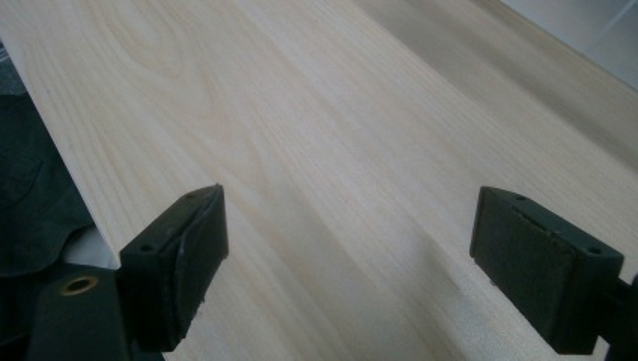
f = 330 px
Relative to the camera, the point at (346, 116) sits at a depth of 14.3 centimeters.
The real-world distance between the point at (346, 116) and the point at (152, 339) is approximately 10.8 centimeters.
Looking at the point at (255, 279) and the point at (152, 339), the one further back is the point at (255, 279).
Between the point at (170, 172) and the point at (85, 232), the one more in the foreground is the point at (170, 172).
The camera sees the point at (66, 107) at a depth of 15.1 centimeters.
